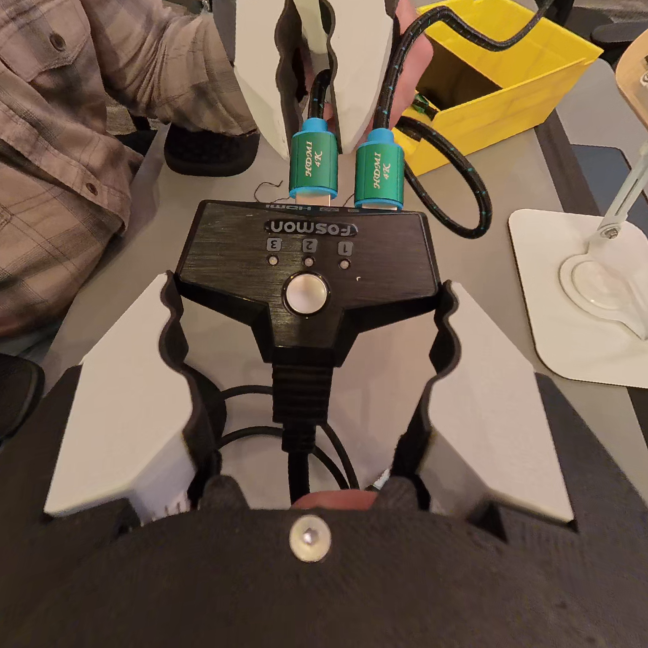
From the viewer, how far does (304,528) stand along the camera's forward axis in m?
0.054

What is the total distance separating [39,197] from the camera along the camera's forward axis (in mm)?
279

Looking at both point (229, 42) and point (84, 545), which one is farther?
point (229, 42)

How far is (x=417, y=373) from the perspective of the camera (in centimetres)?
34.2

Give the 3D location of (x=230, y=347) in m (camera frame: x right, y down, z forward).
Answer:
(-0.095, 0.023, 0.341)

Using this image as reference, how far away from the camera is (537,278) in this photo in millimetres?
396

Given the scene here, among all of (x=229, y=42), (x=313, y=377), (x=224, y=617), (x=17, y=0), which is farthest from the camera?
(x=17, y=0)

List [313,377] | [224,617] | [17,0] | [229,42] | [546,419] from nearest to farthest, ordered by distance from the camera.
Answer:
[224,617], [546,419], [313,377], [229,42], [17,0]

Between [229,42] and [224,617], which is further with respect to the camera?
[229,42]

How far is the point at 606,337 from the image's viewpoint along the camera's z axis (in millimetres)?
368

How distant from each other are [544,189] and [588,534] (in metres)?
0.531

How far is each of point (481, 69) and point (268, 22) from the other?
585 millimetres

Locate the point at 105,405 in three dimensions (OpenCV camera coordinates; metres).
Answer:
(-0.048, 0.018, 0.073)

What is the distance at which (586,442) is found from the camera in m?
0.072

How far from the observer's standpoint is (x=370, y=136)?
0.452 ft

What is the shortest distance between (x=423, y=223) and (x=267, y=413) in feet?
0.788

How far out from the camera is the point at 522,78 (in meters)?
0.519

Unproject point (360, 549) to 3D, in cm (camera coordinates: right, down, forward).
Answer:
(0.5, 3.2, 5.1)

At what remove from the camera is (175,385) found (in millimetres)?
79

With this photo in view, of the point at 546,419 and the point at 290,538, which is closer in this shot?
the point at 290,538

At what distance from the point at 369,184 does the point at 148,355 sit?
0.101m

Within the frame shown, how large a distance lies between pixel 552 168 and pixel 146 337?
1.932 ft

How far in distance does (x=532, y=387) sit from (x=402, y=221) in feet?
0.236
